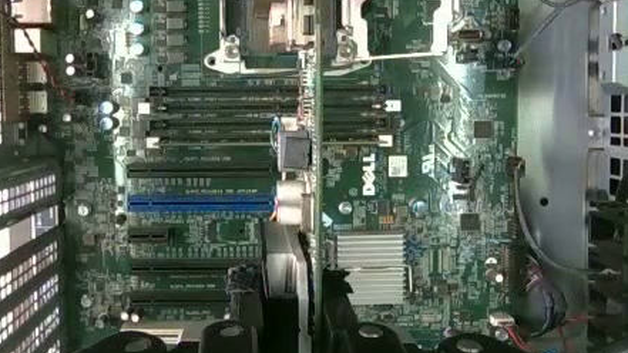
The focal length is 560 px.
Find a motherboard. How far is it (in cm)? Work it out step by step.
Location: (224, 113)
Edge pixels: (24, 105), (514, 107)
Apparent size = sqrt((514 - 24)^2 + (107 - 105)^2) = 490 px
Physical size: about 30.1 cm
Depth = focal length * physical size / apparent size = 560 * 30.1 / 490 = 34.4 cm
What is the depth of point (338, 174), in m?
0.352
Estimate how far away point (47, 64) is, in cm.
33.5
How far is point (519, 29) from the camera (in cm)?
35.0
